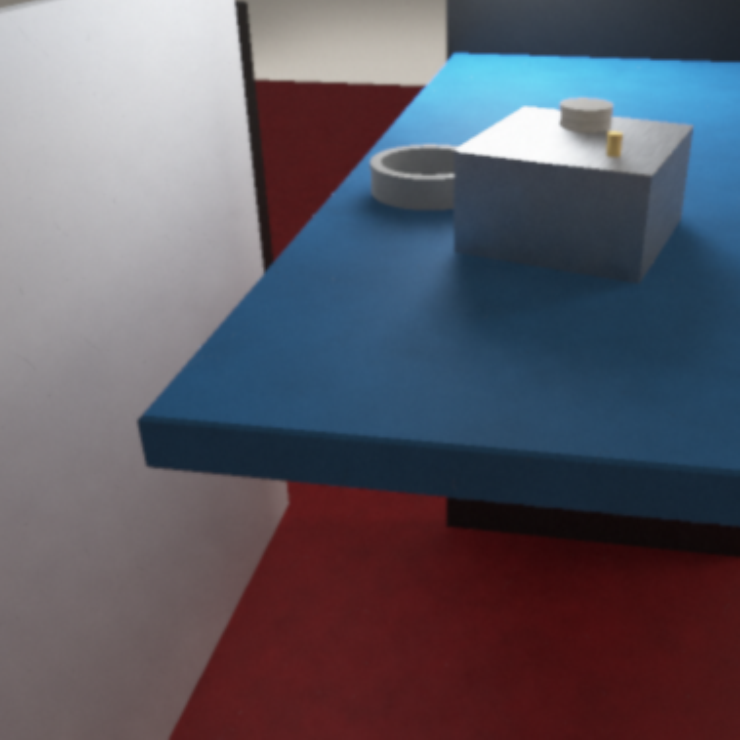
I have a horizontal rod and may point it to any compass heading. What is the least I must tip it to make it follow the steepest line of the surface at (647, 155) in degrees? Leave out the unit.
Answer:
0
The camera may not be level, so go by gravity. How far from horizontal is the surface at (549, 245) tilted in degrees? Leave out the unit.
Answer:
90
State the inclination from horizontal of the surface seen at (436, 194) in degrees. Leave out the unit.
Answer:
90
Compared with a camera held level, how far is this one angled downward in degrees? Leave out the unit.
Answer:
29
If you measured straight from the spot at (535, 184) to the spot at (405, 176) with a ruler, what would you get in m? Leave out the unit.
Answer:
0.14
